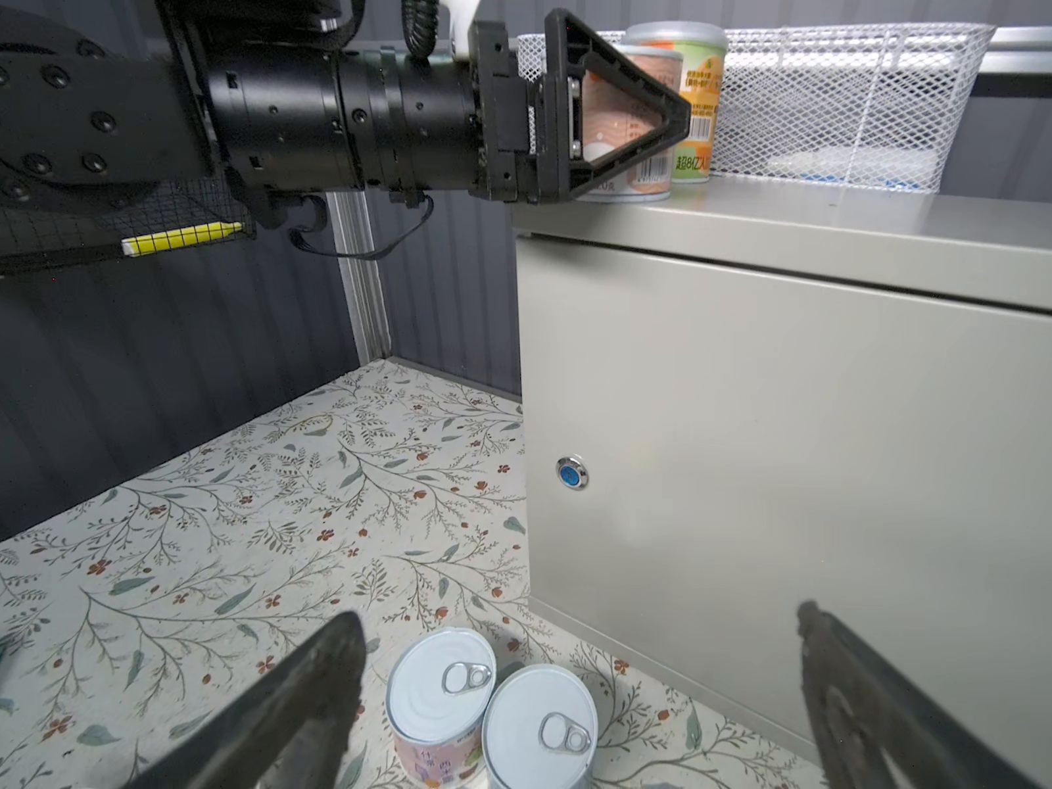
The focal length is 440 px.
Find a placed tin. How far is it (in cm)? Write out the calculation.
Pixel: (440, 683)
Edge pixels: (386, 698), (483, 714)
Size in the image = sqrt((483 - 386)^2 + (714 - 698)^2) = 98 px
Physical size ≈ 6.8 cm
Depth = focal length * physical size / size in the image = 440 * 6.8 / 98 = 30.5 cm
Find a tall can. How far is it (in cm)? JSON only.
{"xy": [699, 39], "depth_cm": 28.2}
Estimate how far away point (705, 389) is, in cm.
24.9
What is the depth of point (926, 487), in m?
0.216
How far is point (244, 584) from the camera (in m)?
0.435
